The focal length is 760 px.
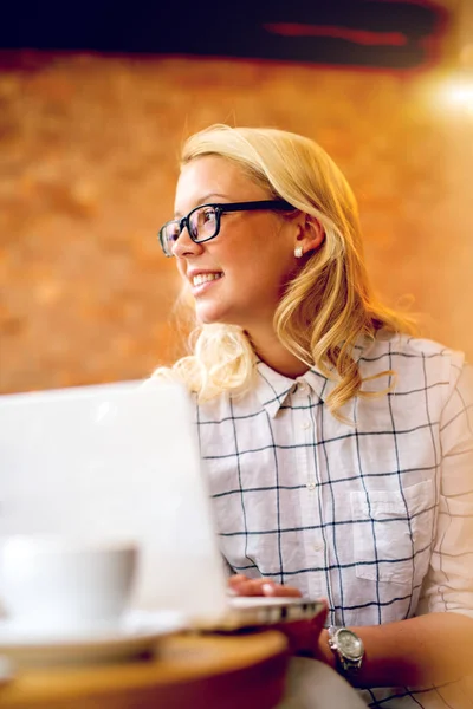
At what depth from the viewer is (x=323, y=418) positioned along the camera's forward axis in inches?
54.8

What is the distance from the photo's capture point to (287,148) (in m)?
1.50

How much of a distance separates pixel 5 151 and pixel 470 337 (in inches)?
74.1

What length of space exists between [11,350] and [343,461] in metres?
1.86

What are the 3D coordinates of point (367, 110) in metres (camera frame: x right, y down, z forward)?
(0.53, -1.00, 3.10)

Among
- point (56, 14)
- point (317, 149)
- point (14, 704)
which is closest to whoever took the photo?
point (14, 704)

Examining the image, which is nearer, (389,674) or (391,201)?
(389,674)

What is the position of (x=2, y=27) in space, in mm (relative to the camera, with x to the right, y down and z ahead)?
(-874, -1223, 2836)

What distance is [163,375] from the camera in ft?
5.01

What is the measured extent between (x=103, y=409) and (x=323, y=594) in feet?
2.56

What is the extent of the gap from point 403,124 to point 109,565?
2.87m

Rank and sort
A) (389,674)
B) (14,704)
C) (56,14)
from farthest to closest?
(56,14), (389,674), (14,704)

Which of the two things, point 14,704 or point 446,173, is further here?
point 446,173

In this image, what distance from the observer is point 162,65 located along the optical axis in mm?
3014

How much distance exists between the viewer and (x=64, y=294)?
2.91 metres

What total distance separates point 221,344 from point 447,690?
29.4 inches

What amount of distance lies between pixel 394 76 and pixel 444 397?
2.16 meters

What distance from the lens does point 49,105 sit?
2.93 meters

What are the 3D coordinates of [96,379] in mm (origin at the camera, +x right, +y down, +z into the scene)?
(-545, 99, 2945)

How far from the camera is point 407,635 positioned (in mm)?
1195

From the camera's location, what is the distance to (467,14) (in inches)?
110

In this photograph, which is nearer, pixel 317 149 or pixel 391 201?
pixel 317 149

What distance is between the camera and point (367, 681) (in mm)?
1129
